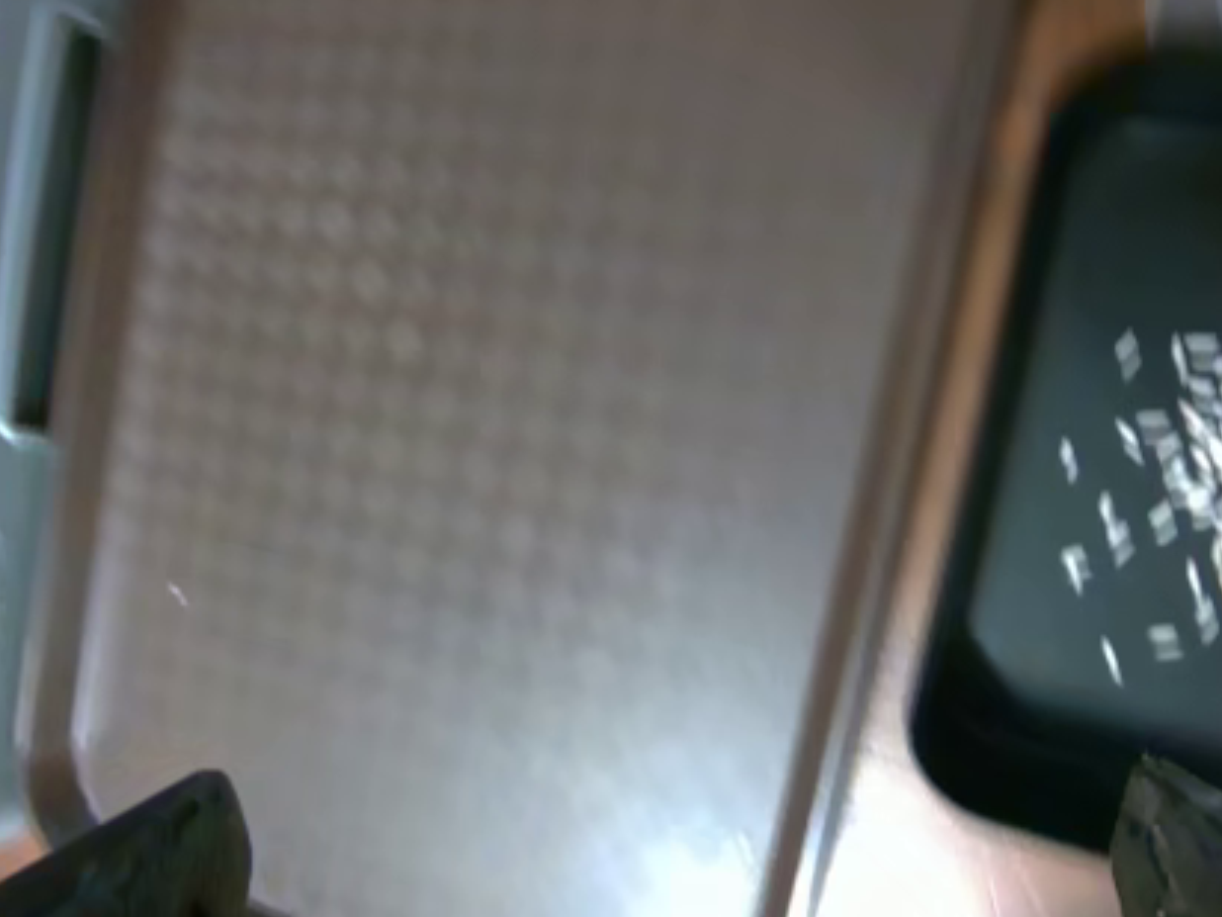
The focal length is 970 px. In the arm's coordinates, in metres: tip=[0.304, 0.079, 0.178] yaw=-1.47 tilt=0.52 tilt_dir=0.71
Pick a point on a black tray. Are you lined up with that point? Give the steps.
Black tray: pixel (1208, 146)
Where the gripper would land: (872, 620)
Error right in the image ≈ 0.084 m
Error up in the image ≈ 0.124 m
Image right, in the arm's axes = (cos(yaw), sin(yaw)) = (cos(-1.47), sin(-1.47)) = (0.101, -0.995)
Image up, in the arm's axes = (-sin(yaw), cos(yaw)) = (0.995, 0.101)
Move = error right × image right + error up × image up = 0.084 × (0.101, -0.995) + 0.124 × (0.995, 0.101) = (0.132, -0.071) m
New position = tip + move = (0.304, 0.079) + (0.132, -0.071) = (0.436, 0.008) m
Length of the move = √(0.132² + (-0.071)²) = 0.150 m
Lined up (within 0.02 m)? 0.150 ≥ 0.02, so no
